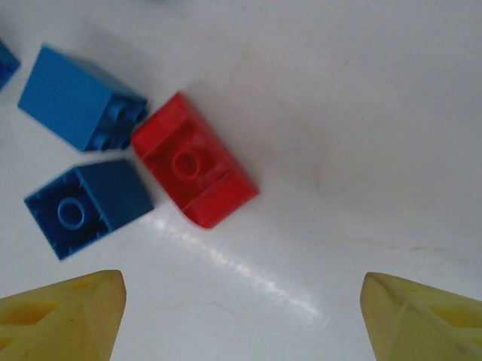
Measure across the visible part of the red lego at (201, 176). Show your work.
Real size ~ 5.7 cm
Edge pixels: (153, 115), (230, 214)
Apparent size = sqrt((230 - 153)**2 + (214 - 115)**2) = 125 px
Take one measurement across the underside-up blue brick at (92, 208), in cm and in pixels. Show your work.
Real size ~ 3.1 cm
Edge pixels: (70, 169), (106, 234)
Apparent size = sqrt((106 - 70)**2 + (234 - 169)**2) = 74 px
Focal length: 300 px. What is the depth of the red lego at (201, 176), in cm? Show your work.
Distance = focal length * real size / apparent size = 300 * 5.7 / 125 = 13.7 cm
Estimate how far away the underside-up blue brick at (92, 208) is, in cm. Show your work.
Distance = focal length * real size / apparent size = 300 * 3.1 / 74 = 12.6 cm
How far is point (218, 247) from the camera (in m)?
0.16
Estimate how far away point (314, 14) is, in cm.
13.3
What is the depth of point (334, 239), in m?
0.15
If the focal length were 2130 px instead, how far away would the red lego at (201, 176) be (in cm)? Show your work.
Distance = focal length * real size / apparent size = 2130 * 5.7 / 125 = 97.1 cm
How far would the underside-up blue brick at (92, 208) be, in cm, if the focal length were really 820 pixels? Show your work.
Distance = focal length * real size / apparent size = 820 * 3.1 / 74 = 34.4 cm
